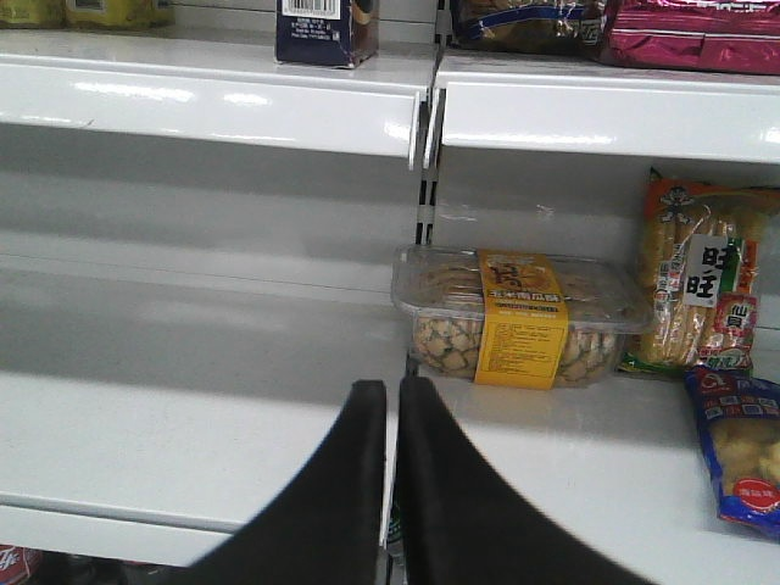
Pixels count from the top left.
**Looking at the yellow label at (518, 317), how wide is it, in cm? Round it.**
roughly 7 cm

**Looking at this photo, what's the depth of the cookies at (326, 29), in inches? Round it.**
roughly 13 in

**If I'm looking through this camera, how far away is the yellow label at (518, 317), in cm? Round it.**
roughly 53 cm

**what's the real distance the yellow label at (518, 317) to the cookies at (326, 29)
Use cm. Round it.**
roughly 30 cm

